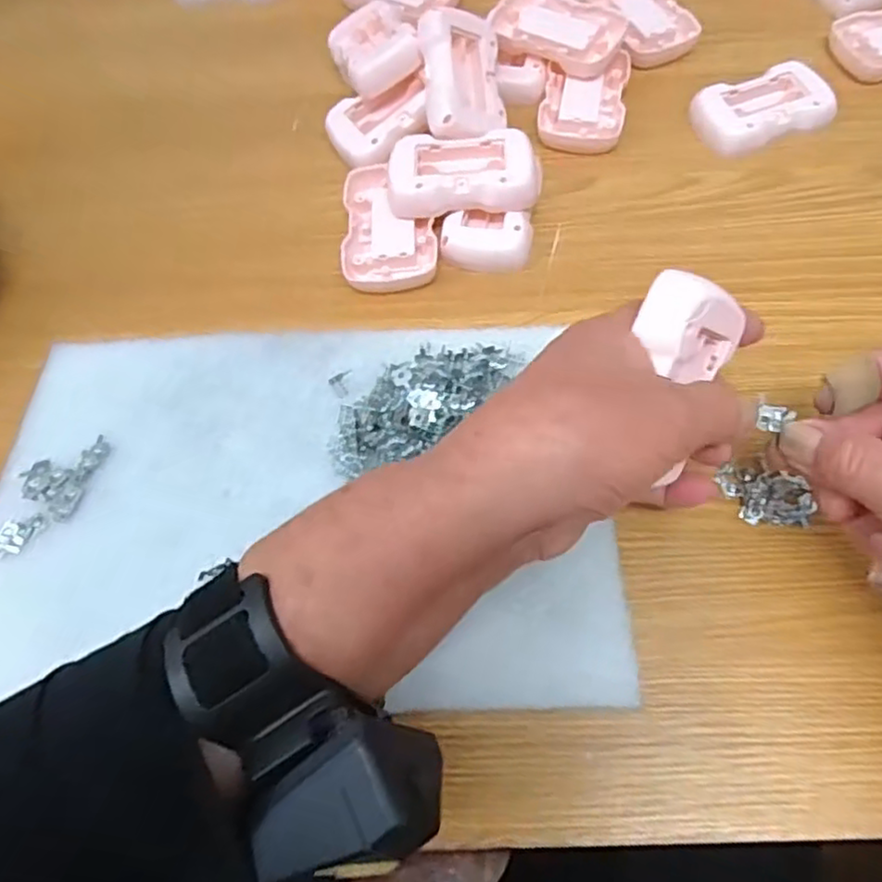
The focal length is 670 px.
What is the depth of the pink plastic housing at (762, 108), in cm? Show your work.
Edges: (694, 129), (829, 86)
Physical size ≈ 9.2 cm
Size in the image = √((829 - 694)² + (129 - 86)²) = 142 px
Distance = focal length · physical size / size in the image = 670 · 9.2 / 142 = 43.4 cm
